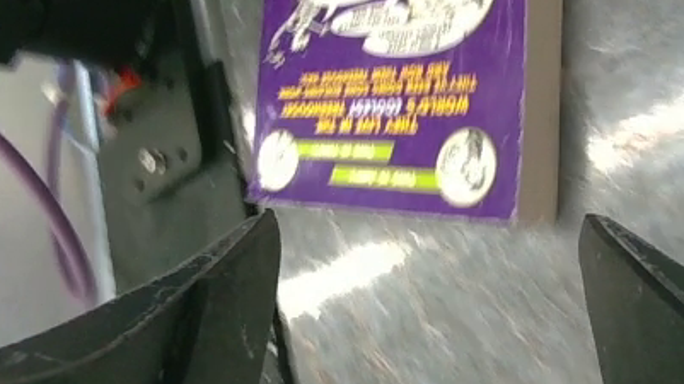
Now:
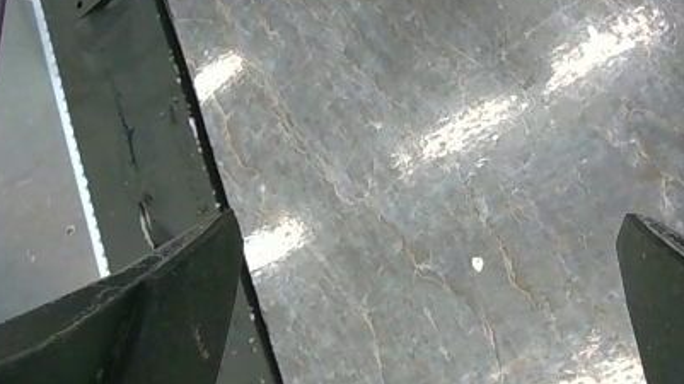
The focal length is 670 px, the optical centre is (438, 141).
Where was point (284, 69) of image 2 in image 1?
out of view
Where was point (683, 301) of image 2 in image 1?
on the gripper
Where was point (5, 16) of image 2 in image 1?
[56, 162]
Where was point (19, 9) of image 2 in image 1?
[71, 158]
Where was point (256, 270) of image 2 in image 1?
out of view
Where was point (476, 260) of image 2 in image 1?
out of view
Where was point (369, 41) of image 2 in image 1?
out of view
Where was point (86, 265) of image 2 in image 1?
out of view
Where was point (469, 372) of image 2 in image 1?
out of view
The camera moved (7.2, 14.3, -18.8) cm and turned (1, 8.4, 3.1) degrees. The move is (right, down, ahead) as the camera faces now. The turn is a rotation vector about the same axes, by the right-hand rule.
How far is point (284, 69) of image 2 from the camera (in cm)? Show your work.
Same point in image 1: out of view, so can't triangulate
Depth by eye ~ 42.1 cm
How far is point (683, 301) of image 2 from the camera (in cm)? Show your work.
Same point in image 1: it moves with the camera, so can't triangulate
Depth by eye ~ 11.3 cm
